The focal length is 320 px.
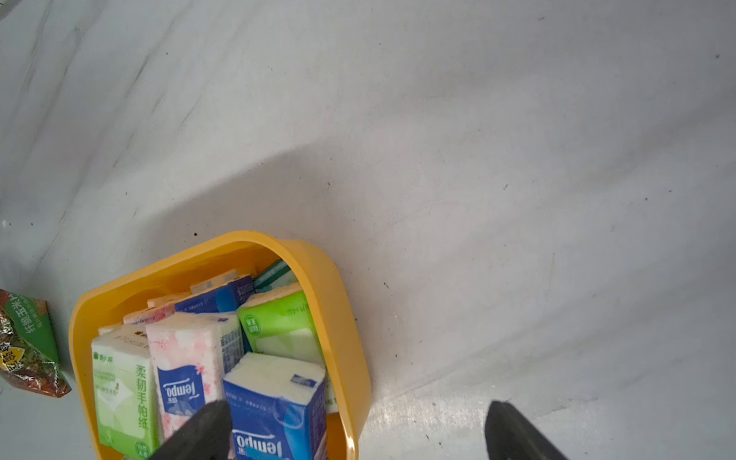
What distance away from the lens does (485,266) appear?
200mm

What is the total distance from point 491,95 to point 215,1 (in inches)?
9.08

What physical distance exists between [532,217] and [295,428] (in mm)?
169

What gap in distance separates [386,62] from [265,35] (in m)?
0.102

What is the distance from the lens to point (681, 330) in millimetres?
169

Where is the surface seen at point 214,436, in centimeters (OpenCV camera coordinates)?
(-4.2, 5.3, 8.3)

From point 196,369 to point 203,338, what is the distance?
1.9 centimetres

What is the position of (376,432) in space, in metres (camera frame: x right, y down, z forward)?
(0.006, 0.141, 0.231)

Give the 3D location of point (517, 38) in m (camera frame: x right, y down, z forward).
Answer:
(0.086, -0.103, 0.188)

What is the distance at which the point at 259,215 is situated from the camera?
0.256m

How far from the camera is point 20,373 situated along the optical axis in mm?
330

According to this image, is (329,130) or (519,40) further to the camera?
(329,130)

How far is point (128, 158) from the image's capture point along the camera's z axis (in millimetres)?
307

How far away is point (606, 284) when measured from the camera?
0.588 feet

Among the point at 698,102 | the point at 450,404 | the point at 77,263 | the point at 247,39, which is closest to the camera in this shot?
the point at 698,102

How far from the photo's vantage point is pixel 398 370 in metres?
0.223

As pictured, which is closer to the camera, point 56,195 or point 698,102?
point 698,102

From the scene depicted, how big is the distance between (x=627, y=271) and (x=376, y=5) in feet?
0.701

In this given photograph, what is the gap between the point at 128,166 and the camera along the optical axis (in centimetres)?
30.8

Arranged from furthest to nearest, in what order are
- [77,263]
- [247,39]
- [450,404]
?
[77,263] → [247,39] → [450,404]

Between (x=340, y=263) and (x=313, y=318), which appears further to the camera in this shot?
(x=340, y=263)

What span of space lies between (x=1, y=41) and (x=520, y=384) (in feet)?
2.098

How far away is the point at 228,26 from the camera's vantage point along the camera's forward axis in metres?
0.256
